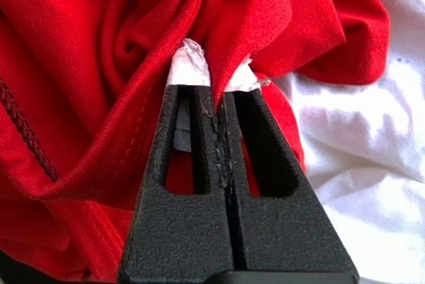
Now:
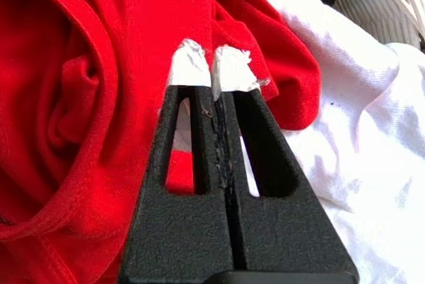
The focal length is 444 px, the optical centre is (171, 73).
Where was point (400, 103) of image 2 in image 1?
out of view
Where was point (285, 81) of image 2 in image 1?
[353, 26]
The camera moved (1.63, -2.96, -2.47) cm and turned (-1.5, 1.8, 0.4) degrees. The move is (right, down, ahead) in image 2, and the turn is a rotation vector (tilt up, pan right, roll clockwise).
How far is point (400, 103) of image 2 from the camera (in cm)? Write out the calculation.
In image 1: out of view, so can't triangulate
Depth by eye ≈ 22.7 cm
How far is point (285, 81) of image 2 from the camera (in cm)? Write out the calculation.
In image 1: (353, 26)
Lens distortion: small
With the camera's turn undone = (353, 26) rotated by (1.5, -1.8, -0.4) degrees = (337, 14)
Parallax in y = 14 − 81 = -67 px
Pixels from centre = 14 − 73 = -59 px
Depth = (focal length × move down − pixels from centre × move ahead) ÷ parallax = (444 × (-2.96) − (-59) × (-2.47)) ÷ (-67) = (-1314.24 − 145.73) ÷ (-67) = -1459.97 ÷ (-67) = 21.8 cm
